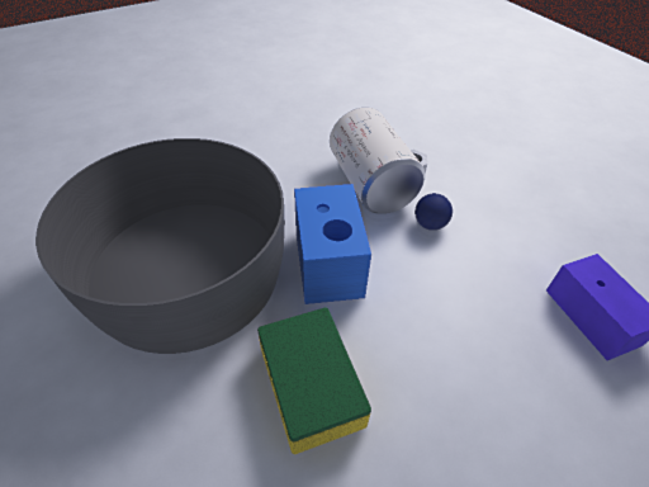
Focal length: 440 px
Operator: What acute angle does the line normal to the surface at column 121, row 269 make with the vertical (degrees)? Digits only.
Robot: 0
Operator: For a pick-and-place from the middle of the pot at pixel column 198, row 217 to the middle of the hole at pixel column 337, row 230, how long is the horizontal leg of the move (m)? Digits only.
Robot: 0.146
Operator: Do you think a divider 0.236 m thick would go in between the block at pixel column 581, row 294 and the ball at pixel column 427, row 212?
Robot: no
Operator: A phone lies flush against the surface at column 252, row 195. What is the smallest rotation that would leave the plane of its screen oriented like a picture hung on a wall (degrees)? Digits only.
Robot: 8
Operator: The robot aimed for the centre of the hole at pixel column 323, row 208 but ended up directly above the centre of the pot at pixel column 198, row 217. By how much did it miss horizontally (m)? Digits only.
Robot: 0.136
